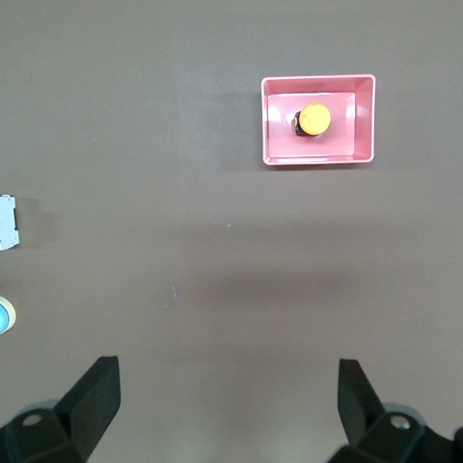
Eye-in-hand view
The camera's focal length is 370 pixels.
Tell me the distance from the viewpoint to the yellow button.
464mm
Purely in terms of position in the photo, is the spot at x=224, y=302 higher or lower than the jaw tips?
Higher
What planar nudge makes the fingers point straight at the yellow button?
82mm to the right and 167mm up
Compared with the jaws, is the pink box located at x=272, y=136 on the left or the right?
Right
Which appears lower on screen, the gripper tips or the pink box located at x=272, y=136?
The gripper tips
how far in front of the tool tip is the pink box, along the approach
404mm
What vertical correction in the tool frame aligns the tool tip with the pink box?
156mm up
